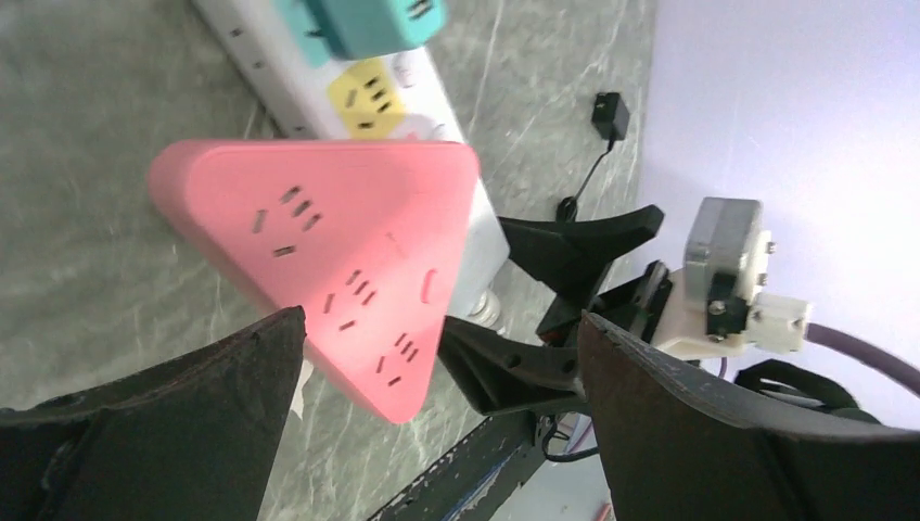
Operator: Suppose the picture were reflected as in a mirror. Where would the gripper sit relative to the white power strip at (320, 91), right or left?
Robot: left
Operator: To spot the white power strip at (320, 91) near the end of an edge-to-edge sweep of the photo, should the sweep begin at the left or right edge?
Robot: right
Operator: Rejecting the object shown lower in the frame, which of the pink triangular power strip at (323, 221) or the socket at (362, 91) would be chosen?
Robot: the socket
